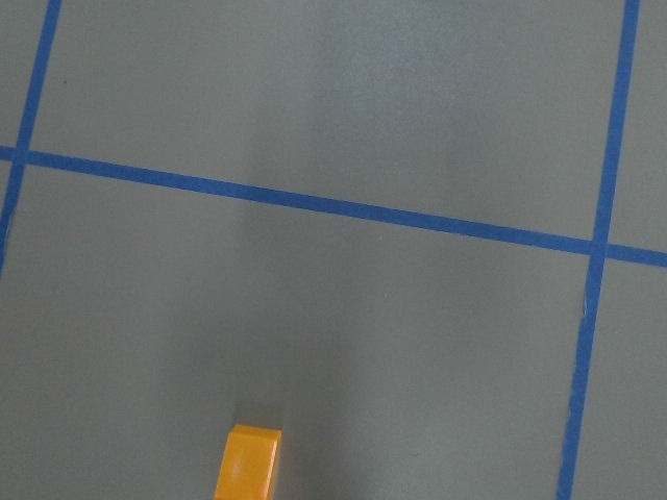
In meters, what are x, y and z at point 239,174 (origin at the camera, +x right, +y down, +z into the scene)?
(-0.066, -0.051, 0.330)

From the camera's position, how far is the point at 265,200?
329 millimetres

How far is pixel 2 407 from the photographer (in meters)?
0.33

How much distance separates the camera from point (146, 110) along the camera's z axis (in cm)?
33.5

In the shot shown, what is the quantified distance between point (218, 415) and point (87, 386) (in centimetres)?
9.1

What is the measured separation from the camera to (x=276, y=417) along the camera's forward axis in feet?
1.05

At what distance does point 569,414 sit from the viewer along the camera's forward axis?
0.31 m

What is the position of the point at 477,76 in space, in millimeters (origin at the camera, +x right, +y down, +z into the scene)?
(98, -117, 329)

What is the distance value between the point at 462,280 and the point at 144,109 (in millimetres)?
248

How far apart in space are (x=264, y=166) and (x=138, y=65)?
11.5 cm

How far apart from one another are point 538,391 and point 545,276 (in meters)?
0.07

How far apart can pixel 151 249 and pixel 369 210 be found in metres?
0.15

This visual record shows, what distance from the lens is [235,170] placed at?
331 mm

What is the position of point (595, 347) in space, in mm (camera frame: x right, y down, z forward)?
(171, 65, 315)

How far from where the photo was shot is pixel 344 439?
31.7 cm

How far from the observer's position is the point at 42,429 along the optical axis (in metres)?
0.32

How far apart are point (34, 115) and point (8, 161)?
0.123ft

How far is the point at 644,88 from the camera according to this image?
12.76 inches
